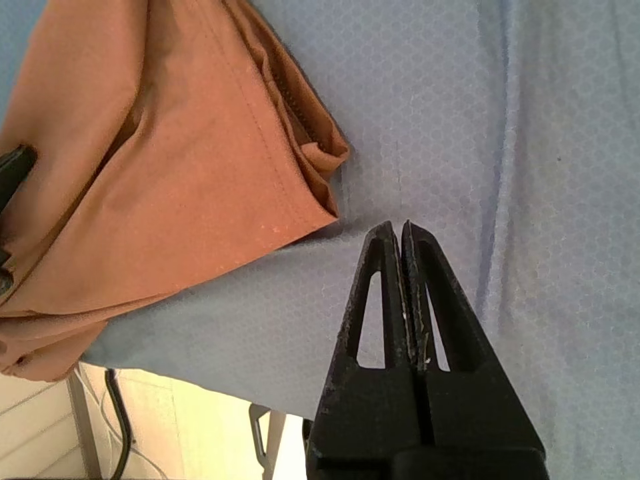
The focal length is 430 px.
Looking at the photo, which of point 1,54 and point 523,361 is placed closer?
point 523,361

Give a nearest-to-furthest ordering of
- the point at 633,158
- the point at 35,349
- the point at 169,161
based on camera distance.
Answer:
the point at 633,158
the point at 169,161
the point at 35,349

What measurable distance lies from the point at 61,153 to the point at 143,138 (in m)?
0.067

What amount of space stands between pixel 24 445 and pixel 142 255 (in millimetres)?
1500

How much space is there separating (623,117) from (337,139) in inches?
6.50

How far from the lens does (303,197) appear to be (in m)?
0.262

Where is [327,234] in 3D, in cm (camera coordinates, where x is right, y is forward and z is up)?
(0.6, 30.6, 0.4)

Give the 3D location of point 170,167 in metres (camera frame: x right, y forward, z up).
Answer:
(-0.104, 0.312, 0.051)

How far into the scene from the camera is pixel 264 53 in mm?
277

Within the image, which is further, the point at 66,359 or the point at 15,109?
the point at 66,359

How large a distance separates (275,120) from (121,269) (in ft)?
0.564

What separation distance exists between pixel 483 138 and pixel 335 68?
0.104 metres

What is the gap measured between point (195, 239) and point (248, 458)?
47.32 inches

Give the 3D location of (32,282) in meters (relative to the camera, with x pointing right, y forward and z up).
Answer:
(-0.234, 0.371, -0.035)

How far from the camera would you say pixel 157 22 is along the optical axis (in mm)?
300

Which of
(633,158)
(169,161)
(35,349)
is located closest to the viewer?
(633,158)

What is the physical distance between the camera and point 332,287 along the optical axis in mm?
314

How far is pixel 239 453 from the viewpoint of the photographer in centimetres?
132.0

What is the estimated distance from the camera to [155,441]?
1.486m

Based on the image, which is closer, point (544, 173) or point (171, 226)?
point (544, 173)

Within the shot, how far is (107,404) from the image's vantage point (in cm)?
155.5

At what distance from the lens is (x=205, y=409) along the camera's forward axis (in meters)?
1.345

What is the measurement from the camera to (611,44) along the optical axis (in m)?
0.208
